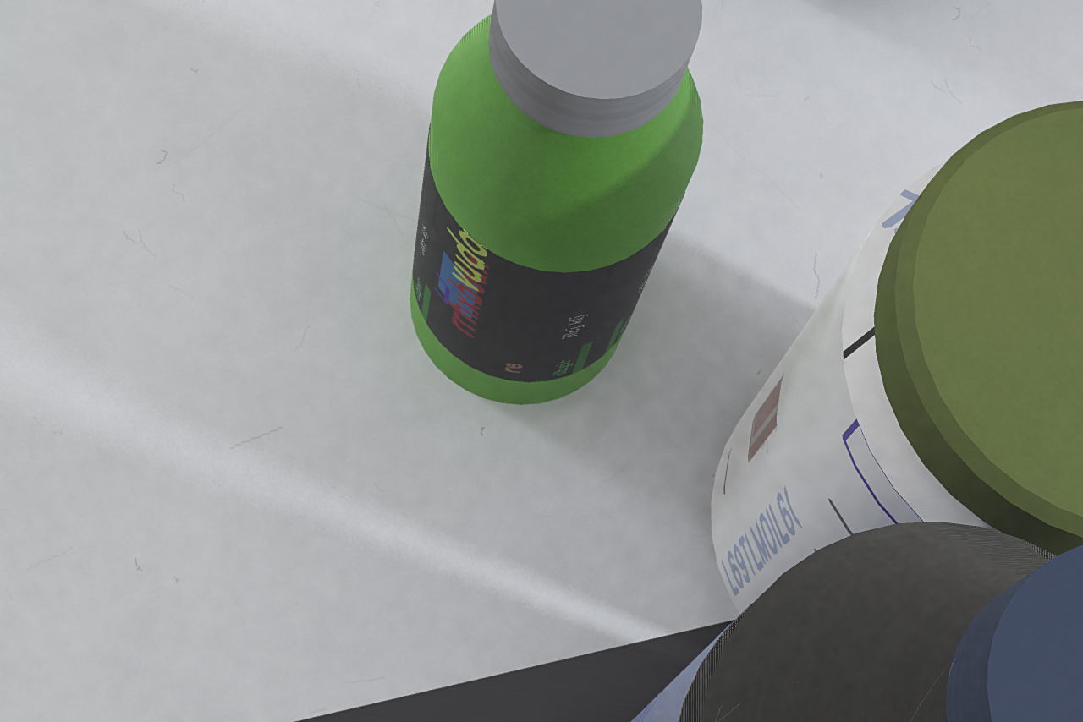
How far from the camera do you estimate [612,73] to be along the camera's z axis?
0.929 ft

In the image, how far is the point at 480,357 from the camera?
375mm

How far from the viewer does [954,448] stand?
26.7 centimetres

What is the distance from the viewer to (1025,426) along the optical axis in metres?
0.267

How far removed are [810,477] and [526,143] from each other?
69mm

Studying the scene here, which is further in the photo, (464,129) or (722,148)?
(722,148)

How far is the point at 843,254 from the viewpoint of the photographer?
414 millimetres

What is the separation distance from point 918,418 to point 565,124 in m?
0.067

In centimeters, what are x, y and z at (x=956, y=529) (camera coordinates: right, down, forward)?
(5.2, 2.1, 24.9)

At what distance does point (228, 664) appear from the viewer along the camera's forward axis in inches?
14.75

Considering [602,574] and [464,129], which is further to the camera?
[602,574]

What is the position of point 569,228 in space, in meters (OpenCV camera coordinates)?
(0.004, -0.021, 0.313)

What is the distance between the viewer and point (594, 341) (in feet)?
1.212

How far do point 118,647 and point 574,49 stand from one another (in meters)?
0.157

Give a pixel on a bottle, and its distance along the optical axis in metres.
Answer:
(551,188), 0.306 metres

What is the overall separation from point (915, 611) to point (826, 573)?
0.023 metres

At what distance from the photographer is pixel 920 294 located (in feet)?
0.891

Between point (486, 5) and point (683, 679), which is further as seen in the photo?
point (486, 5)
